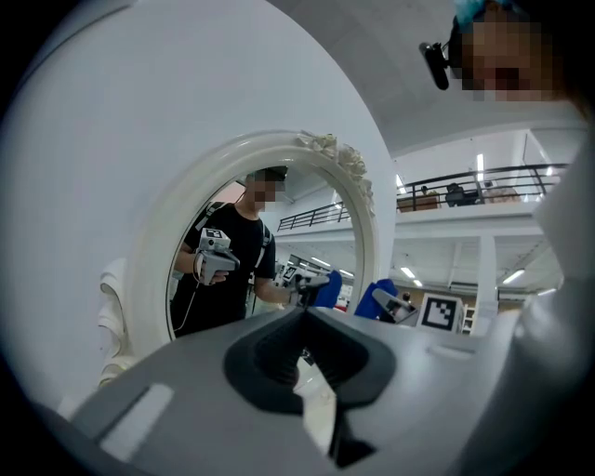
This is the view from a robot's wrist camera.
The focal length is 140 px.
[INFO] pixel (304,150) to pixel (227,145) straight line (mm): 143
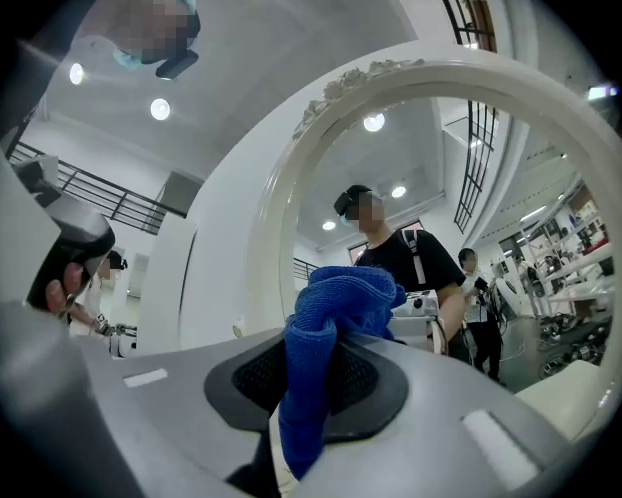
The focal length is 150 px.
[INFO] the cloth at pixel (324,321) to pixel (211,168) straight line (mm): 4841
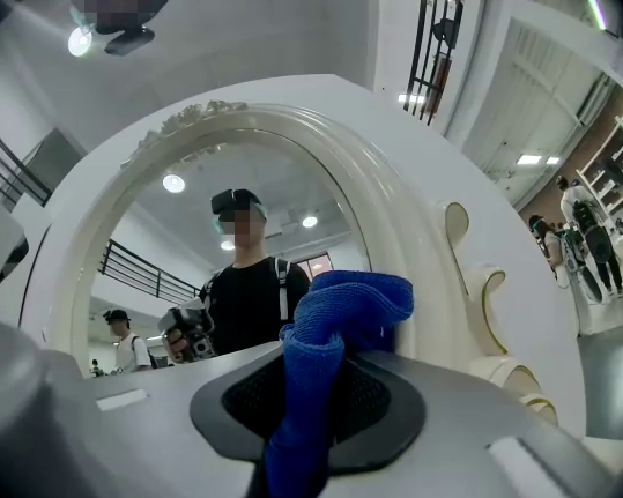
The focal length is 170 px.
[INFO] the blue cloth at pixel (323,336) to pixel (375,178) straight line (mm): 137
